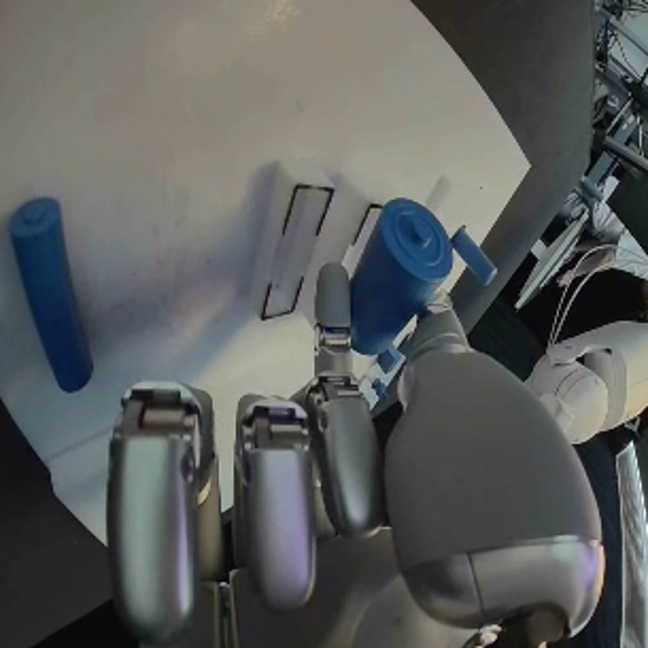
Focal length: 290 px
When you look at this picture and think about how far things are from the camera, which would you say is nearer, the spot at pixel x=415, y=179 or the spot at pixel x=143, y=283? spot at pixel x=143, y=283
Distance, the spot at pixel x=366, y=177 to the spot at pixel x=462, y=211? [cm] Digits only. 12.1
How much distance separates the camera from the spot at pixel x=462, y=211? [cm] Digits only. 21.0
quick check: the spot at pixel x=302, y=190 or the spot at pixel x=366, y=177 closer to cam? spot at pixel x=302, y=190
How far is the spot at pixel x=162, y=330 to the spot at pixel x=304, y=156? [cm] Digits only. 8.1
What's the range from the camera to the spot at pixel x=162, y=330? [cm] Digits only. 11.4
